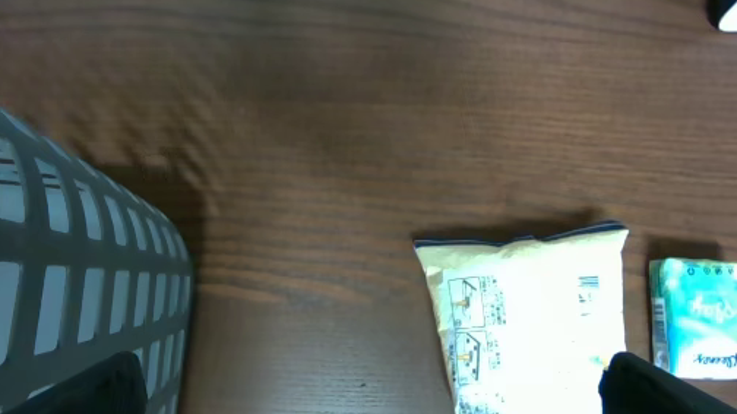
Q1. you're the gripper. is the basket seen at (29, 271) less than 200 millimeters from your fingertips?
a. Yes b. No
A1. a. Yes

